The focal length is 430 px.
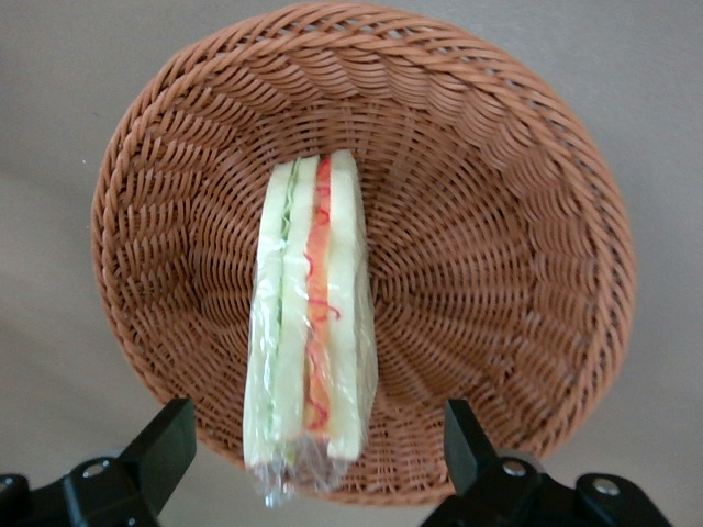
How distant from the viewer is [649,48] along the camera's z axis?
0.208 m

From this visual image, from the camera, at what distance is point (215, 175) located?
0.849 ft

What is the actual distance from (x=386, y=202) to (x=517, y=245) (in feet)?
0.260

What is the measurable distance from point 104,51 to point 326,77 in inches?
5.87

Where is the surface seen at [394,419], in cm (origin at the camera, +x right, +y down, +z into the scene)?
(2.9, 10.7, 30.1)

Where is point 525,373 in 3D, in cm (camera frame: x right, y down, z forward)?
(10.3, 6.3, 25.5)

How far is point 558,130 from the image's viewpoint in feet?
0.578

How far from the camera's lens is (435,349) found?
28.1 centimetres

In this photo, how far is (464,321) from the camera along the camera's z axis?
26.9cm

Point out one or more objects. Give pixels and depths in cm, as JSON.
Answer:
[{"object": "basket", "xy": [504, 220], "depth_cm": 23.7}, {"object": "sandwich", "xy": [310, 329], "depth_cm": 18.2}]

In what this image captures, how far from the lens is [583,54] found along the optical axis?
21.4cm

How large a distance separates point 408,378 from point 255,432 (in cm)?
13.8

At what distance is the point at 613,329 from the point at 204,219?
0.238 metres

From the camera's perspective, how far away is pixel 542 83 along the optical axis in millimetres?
170

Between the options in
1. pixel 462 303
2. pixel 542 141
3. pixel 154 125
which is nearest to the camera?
pixel 542 141

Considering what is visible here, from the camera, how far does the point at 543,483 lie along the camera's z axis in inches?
4.03

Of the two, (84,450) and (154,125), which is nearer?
(154,125)

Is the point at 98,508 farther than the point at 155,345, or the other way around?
the point at 155,345
